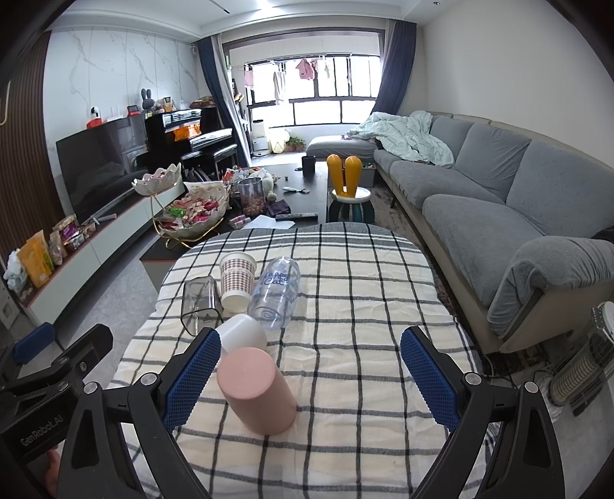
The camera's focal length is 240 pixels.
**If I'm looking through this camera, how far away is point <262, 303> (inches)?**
13.2 in

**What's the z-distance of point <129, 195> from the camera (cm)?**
169.2 cm

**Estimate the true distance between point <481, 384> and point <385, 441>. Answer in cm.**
23.2 cm

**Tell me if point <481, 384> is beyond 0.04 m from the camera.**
Yes

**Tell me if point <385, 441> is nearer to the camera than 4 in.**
No

